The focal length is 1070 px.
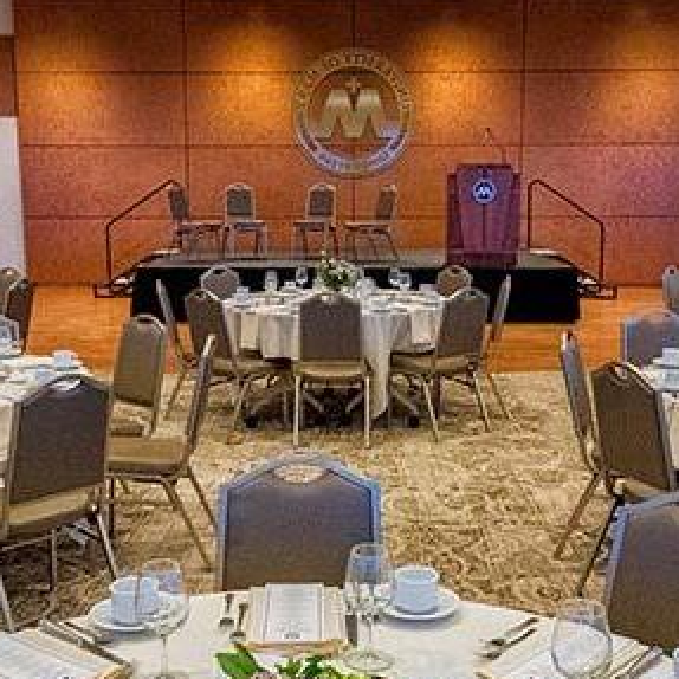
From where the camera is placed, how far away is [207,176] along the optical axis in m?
14.2

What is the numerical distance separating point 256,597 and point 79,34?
1273 cm

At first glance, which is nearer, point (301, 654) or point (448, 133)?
point (301, 654)

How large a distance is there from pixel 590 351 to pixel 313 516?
7.64 metres

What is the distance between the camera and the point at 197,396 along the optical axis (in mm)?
4723

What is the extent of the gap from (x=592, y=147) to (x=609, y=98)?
0.66 meters

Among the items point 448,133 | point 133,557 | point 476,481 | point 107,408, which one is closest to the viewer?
point 107,408

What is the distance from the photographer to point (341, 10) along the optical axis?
13.8 m

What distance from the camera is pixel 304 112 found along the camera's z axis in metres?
14.0

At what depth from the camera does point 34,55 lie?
547 inches

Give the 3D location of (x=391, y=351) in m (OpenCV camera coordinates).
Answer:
(0.34, 0.08, 7.13)

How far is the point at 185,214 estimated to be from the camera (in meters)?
13.1

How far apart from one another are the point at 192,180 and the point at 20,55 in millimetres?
2722

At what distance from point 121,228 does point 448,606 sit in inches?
494

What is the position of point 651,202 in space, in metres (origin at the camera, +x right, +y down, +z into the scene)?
(4.08, -1.79, 14.14)

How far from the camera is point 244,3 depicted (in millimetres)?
13781

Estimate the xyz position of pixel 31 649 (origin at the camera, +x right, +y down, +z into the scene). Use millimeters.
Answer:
(-609, 614, 2104)

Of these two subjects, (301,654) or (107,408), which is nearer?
(301,654)

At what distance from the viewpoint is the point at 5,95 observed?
1405 centimetres

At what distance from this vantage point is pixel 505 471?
6233mm

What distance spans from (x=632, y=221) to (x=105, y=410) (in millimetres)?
11250

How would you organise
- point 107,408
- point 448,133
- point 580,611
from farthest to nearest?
point 448,133 → point 107,408 → point 580,611
